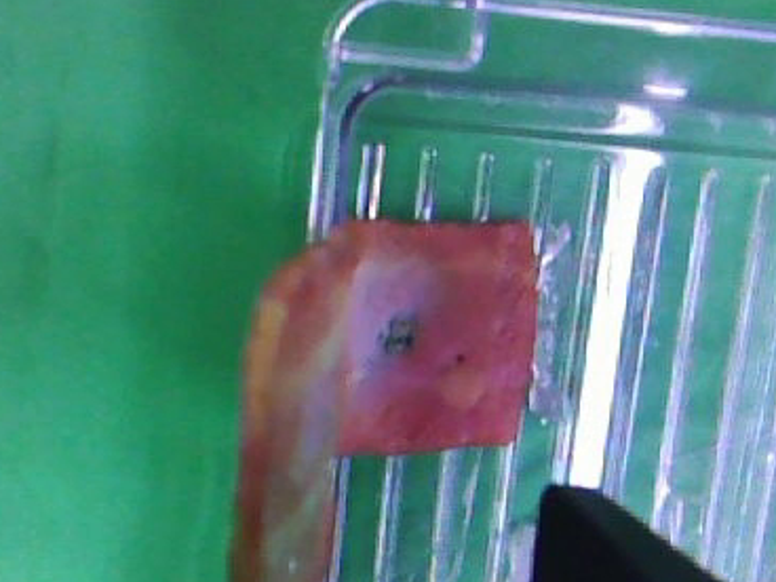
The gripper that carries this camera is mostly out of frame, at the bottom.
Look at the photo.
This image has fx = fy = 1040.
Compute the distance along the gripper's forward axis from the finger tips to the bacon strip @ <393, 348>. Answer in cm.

Around 7.5cm forward.

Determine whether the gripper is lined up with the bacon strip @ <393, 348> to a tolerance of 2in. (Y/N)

Y

